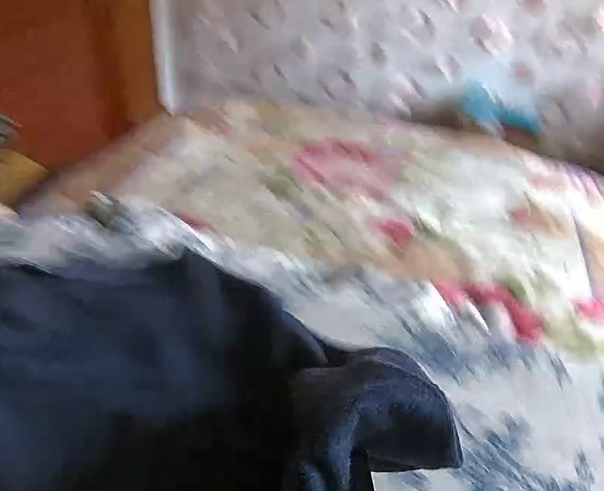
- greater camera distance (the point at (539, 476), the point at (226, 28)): the point at (226, 28)
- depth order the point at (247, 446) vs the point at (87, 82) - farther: the point at (87, 82)
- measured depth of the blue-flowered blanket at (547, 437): 15cm
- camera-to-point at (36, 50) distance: 94cm
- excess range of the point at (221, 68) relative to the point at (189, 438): 151cm
